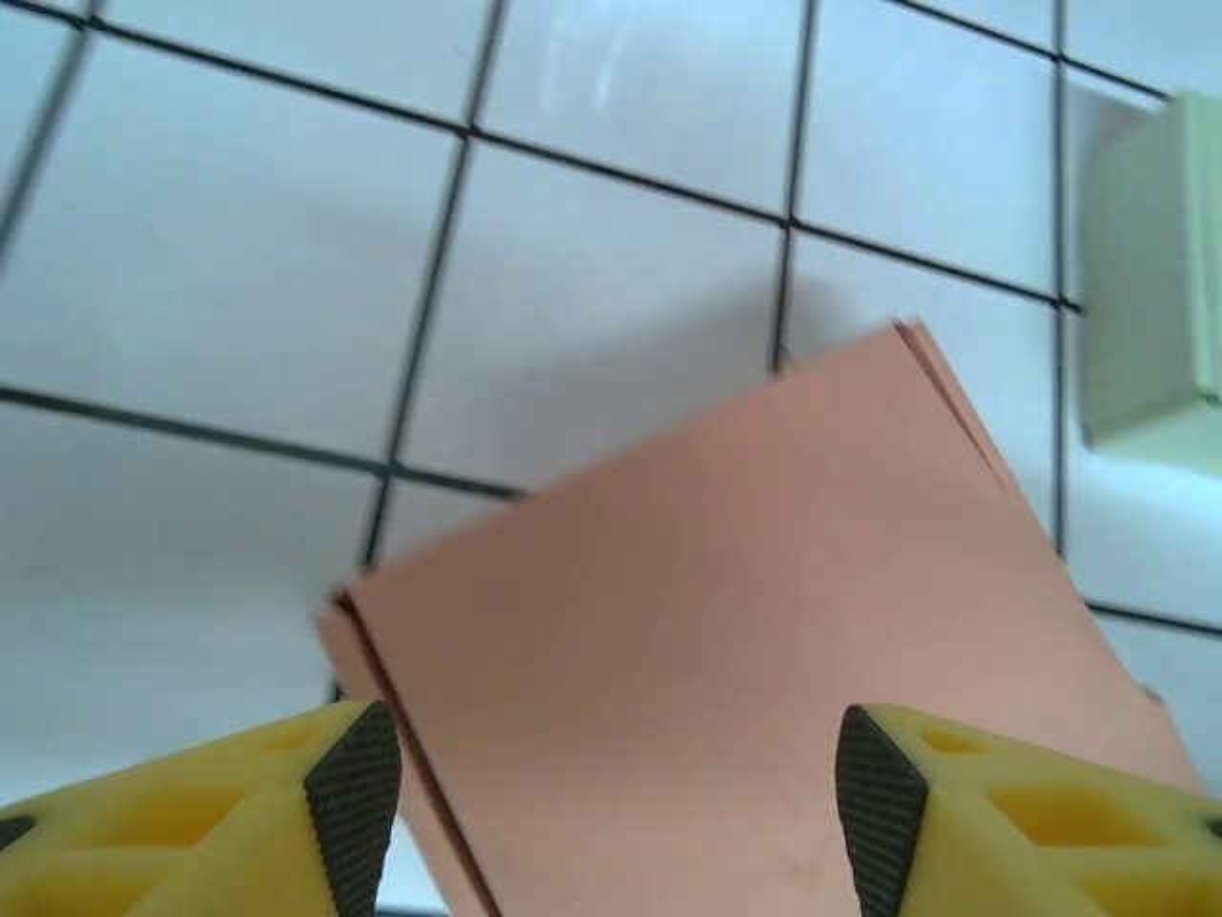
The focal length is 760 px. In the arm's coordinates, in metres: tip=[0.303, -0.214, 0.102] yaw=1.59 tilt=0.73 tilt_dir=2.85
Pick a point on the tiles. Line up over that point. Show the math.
Tiles: pixel (631, 77)
Where the gripper would land: (530, 698)
Error right in the image ≈ 0.030 m
Error up in the image ≈ 0.179 m
Image right, in the arm's axes = (cos(yaw), sin(yaw)) = (cos(1.59), sin(1.59)) = (-0.019, 1.000)
Image up, in the arm's axes = (-sin(yaw), cos(yaw)) = (-1.000, -0.019)
Move = error right * image right + error up * image up = 0.030 * (-0.019, 1.000) + 0.179 * (-1.000, -0.019) = (-0.180, 0.027) m
Target = tip + move = (0.303, -0.214) + (-0.180, 0.027) = (0.123, -0.187) m
Length of the move = sqrt((-0.180)^2 + 0.027^2) = 0.182 m
Lined up already (within 0.02 m)? 0.182 >= 0.02, so no
